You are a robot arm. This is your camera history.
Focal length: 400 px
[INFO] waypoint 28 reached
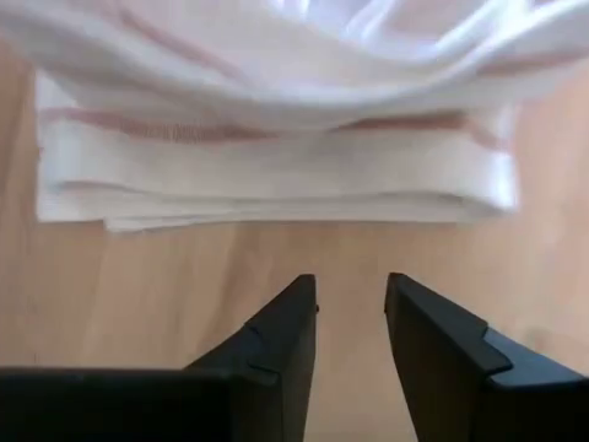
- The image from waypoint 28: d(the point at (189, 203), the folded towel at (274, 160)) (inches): 1.5
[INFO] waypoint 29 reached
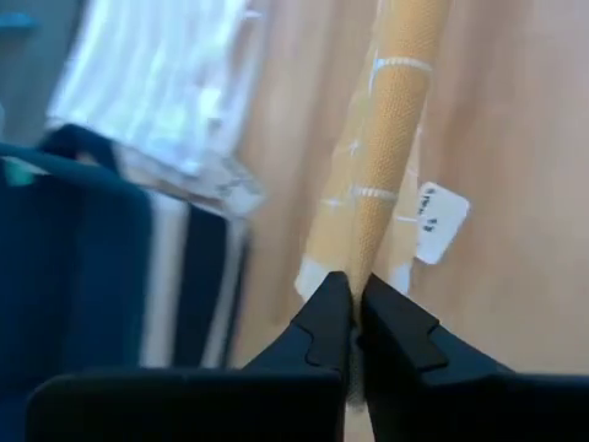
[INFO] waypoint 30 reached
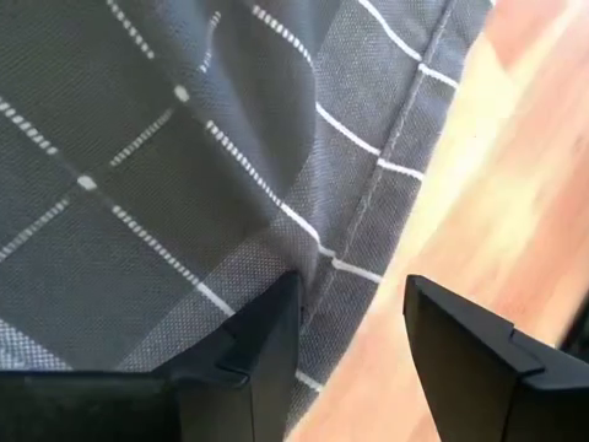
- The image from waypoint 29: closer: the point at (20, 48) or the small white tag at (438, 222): small white tag at (438, 222)
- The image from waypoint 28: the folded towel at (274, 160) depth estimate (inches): 5.7
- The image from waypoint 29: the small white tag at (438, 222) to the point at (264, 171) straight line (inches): 5.9
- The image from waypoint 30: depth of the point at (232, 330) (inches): 2.8
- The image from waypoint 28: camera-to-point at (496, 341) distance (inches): 2.6
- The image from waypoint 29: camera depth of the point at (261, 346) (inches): 12.9
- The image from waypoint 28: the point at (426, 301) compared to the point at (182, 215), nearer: point at (426, 301)
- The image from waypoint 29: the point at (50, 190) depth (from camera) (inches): 16.3
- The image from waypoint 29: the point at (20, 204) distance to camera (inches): 15.5
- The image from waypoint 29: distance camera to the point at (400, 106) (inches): 3.9
